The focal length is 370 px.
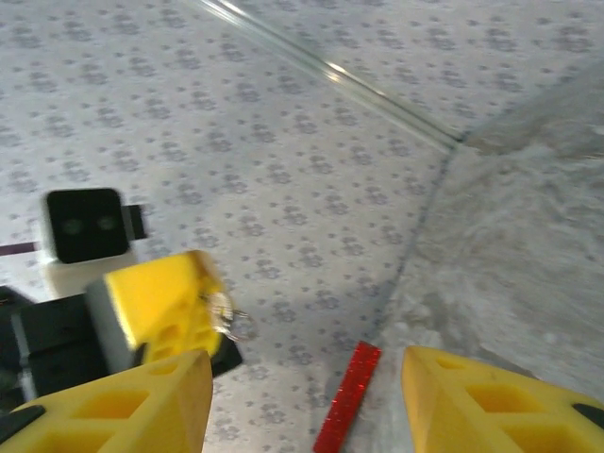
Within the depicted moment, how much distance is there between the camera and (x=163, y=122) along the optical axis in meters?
0.680

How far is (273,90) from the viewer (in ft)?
2.378

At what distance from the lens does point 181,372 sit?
0.077m

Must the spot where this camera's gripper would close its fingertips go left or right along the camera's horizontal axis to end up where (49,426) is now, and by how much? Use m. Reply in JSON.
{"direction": "left", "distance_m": 0.042}

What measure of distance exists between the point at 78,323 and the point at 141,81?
63.2 centimetres

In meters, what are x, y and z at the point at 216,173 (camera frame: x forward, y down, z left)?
(0.689, -0.099, 0.163)

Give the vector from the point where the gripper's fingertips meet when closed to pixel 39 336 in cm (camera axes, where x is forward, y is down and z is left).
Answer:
(6.2, 1.2, 11.4)

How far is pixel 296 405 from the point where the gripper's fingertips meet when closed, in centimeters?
64.8

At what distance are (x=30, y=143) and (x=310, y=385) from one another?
65.5 cm

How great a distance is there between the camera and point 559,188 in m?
0.409

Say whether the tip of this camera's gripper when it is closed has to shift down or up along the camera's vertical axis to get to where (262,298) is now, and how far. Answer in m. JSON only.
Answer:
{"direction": "down", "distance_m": 0.099}

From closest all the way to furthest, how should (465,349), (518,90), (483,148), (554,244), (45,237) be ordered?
1. (45,237)
2. (554,244)
3. (465,349)
4. (518,90)
5. (483,148)

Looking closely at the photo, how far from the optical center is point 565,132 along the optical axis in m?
0.445

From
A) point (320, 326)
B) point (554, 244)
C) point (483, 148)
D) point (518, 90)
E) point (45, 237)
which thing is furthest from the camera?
point (320, 326)

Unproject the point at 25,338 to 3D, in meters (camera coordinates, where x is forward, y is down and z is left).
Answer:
(0.154, 0.047, 0.117)

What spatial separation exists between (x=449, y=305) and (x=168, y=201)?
1.635ft

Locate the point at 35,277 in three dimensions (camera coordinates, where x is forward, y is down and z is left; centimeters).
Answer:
(60.1, 8.6, 44.2)

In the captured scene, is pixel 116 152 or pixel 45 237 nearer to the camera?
pixel 45 237

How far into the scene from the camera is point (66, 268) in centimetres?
19.4

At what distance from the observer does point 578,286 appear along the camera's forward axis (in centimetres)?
32.8

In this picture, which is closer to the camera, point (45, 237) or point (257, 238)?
point (45, 237)

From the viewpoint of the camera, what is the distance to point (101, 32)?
2.218 feet

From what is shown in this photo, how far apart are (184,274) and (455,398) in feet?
0.372

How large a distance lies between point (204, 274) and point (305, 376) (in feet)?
1.928

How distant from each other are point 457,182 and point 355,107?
25.6 cm

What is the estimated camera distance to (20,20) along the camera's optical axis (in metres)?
0.653

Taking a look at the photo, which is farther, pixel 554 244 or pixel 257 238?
pixel 257 238
